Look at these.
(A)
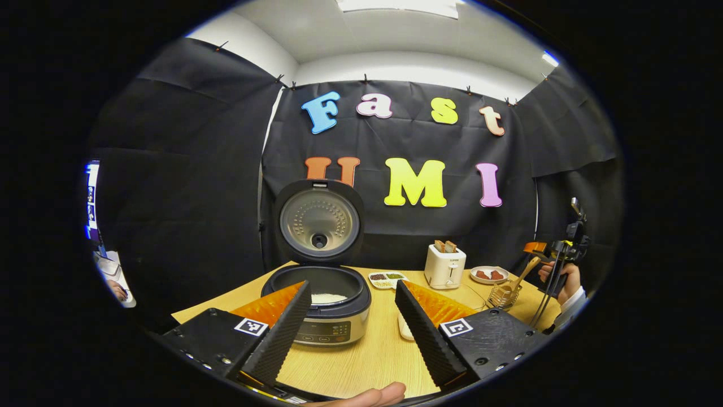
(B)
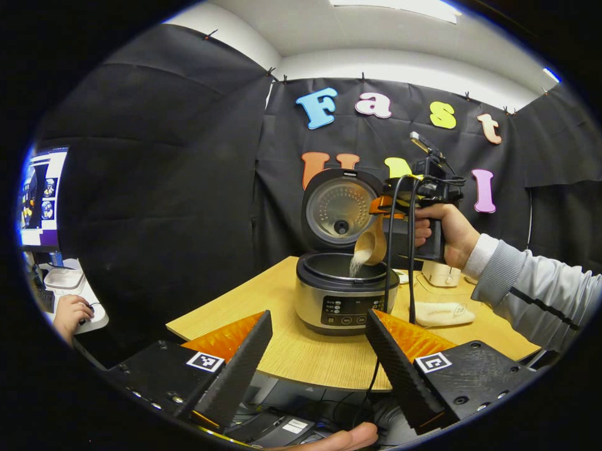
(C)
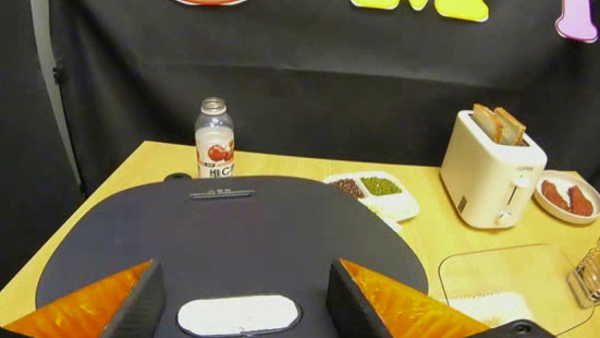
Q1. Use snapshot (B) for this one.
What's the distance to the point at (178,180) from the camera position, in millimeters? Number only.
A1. 714

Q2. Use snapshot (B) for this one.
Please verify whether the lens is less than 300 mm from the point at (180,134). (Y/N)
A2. N

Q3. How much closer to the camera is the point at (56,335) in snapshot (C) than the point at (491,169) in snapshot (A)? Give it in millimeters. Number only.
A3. 756

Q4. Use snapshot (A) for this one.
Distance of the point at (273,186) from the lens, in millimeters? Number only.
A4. 958

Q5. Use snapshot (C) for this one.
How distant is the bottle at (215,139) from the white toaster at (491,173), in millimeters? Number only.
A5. 443

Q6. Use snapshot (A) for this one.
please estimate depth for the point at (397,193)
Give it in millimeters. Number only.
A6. 927

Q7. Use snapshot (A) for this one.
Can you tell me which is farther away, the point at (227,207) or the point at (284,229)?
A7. point at (227,207)

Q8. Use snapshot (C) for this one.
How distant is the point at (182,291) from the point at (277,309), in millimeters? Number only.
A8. 46

